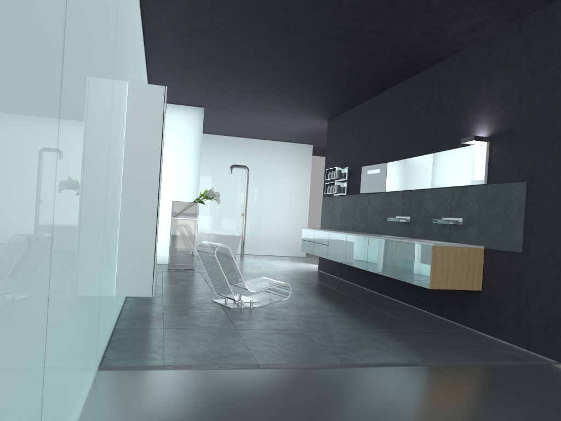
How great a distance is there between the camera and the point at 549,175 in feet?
16.9

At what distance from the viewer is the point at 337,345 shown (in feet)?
16.4

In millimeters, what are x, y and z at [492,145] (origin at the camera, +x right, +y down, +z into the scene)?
(2654, -944, 6073)

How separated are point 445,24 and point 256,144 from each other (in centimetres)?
1019

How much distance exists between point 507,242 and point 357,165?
4909 mm

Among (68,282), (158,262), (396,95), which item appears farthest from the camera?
(158,262)

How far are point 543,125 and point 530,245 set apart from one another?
1314 mm

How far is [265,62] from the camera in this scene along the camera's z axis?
7.94 m

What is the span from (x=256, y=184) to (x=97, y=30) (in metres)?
13.1

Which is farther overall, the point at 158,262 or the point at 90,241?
the point at 158,262

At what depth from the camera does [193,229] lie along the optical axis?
35.4ft

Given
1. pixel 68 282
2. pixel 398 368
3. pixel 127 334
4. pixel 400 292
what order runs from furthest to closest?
pixel 400 292 > pixel 127 334 > pixel 398 368 > pixel 68 282

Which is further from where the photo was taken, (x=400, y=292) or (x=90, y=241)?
(x=400, y=292)

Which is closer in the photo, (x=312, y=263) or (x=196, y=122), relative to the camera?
(x=196, y=122)

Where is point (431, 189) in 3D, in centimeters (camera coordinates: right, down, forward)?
(229, -47, 734)

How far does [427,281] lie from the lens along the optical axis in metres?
5.97

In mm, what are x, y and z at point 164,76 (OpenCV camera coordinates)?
(-2192, -2721, 9144)

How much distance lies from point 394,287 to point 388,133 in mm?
2819

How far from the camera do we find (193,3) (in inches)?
230

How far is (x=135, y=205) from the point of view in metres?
5.04

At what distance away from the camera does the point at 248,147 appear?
619 inches

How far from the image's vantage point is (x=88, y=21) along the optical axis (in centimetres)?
242

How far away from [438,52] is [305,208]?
31.5 feet
